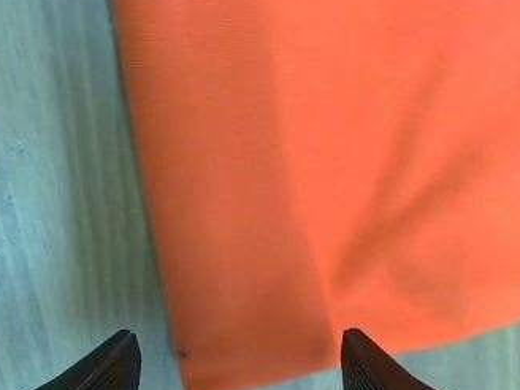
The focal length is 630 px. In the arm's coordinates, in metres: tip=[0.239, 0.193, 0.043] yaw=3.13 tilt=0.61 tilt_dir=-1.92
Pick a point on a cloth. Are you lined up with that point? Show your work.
Cloth: pixel (438, 111)
Where the gripper would land if lowered vertically: (225, 315)
Gap right in the image ~ 0.058 m
Gap up in the image ~ 0.051 m
Image right, in the arm's axes = (cos(yaw), sin(yaw)) = (cos(3.13), sin(3.13)) = (-1.000, 0.012)
Image up, in the arm's axes = (-sin(yaw), cos(yaw)) = (-0.012, -1.000)
Move = gap right * image right + gap up * image up = 0.058 * (-1.000, 0.012) + 0.051 * (-0.012, -1.000) = (-0.059, -0.050) m
New position = tip + move = (0.239, 0.193) + (-0.059, -0.050) = (0.180, 0.143) m
Distance to move = sqrt((-0.059)**2 + (-0.050)**2) = 0.077 m
Lined up (within 0.02 m)? 0.077 >= 0.02, so no
